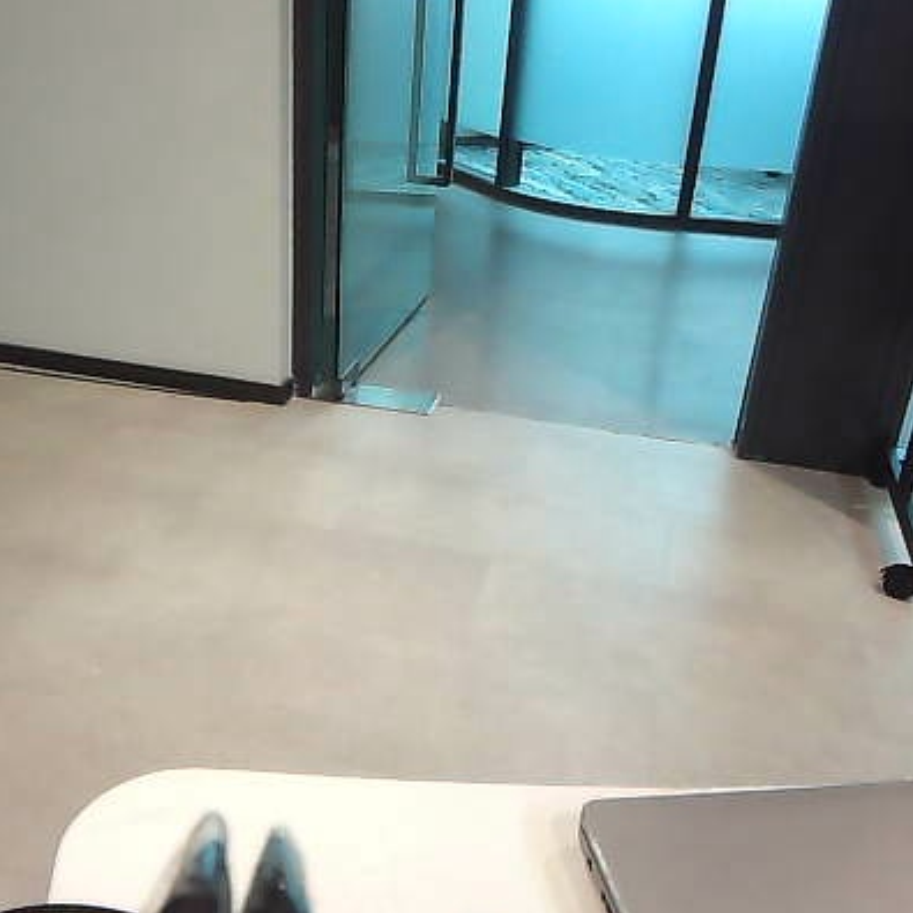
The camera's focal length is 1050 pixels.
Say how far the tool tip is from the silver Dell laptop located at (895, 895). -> 372mm
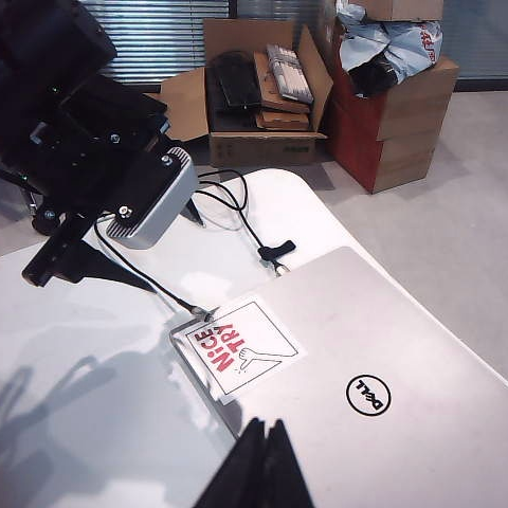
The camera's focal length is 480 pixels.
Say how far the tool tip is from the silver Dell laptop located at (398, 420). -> 347mm
